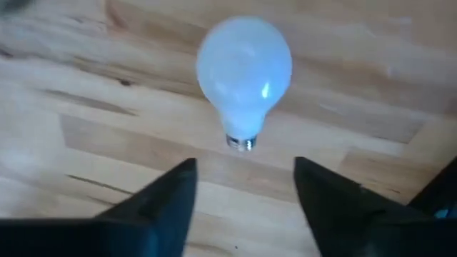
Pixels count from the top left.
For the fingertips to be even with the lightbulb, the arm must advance 0.039 m.
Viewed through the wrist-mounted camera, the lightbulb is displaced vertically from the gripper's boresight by 0.042 m up.
